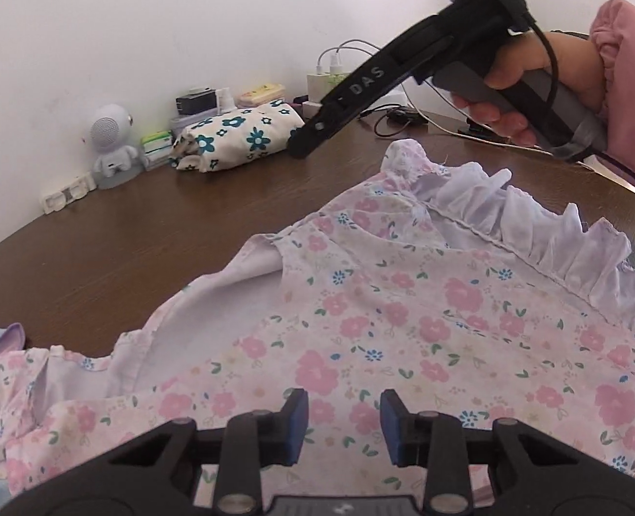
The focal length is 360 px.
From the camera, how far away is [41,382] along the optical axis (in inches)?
6.76

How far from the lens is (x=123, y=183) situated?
51.1cm

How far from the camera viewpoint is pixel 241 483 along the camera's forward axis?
0.201ft

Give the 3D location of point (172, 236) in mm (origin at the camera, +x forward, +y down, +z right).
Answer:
(339, -25, -144)

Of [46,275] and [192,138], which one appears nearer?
[46,275]

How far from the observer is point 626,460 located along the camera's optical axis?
109 mm

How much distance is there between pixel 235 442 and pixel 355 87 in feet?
0.575

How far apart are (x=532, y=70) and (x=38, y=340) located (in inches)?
15.97

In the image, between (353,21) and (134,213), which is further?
(353,21)

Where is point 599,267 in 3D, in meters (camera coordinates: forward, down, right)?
(0.210, -0.002, 0.208)

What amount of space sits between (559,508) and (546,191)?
1.345ft

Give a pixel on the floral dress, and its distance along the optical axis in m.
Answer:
[393, 330], 0.207 m

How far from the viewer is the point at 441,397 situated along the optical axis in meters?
0.168

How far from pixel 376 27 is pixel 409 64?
706 mm

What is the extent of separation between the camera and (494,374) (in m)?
0.173

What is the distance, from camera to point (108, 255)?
1.088ft

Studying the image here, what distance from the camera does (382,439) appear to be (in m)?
0.153

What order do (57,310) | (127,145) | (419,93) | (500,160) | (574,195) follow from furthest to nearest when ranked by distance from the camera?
1. (419,93)
2. (127,145)
3. (500,160)
4. (574,195)
5. (57,310)
